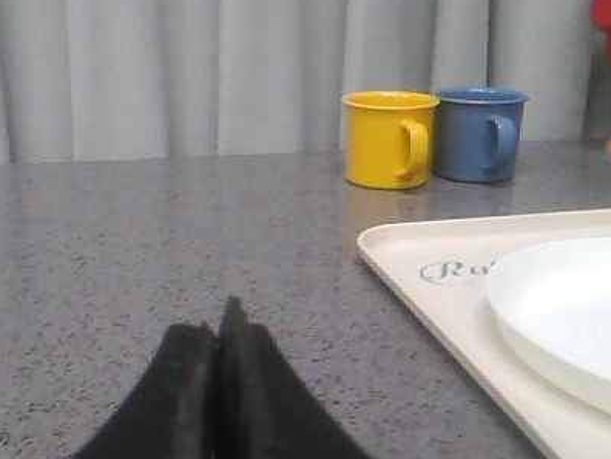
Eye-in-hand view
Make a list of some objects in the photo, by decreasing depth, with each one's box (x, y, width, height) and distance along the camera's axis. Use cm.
1. blue mug: [432, 87, 96, 95], 59.6 cm
2. yellow mug: [343, 91, 97, 98], 58.4 cm

